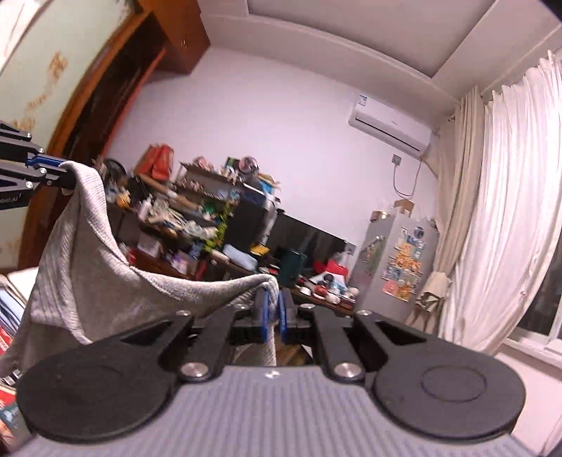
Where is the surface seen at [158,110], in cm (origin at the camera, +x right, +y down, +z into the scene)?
(-121.4, -129.7, 242.8)

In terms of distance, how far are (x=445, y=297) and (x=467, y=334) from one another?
14.78 inches

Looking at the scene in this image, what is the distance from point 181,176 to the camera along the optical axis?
2.317 m

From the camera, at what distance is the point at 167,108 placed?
7.957ft

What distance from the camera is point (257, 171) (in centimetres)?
221.6

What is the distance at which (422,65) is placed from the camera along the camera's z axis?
63.74 inches

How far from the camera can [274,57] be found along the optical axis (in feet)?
7.869

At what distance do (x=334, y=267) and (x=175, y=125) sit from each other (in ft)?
6.710

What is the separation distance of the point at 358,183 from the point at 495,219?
4.290 ft

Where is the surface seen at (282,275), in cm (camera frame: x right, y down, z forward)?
(7.6, 29.3, 175.0)

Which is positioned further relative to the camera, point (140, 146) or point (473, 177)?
point (140, 146)

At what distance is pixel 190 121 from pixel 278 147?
0.935m

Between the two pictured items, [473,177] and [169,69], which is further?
[169,69]

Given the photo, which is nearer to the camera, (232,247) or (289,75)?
(232,247)

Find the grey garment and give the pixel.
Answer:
[81, 260]

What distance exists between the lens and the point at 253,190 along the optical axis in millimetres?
2021

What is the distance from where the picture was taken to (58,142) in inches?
57.66

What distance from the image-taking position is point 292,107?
2348 mm
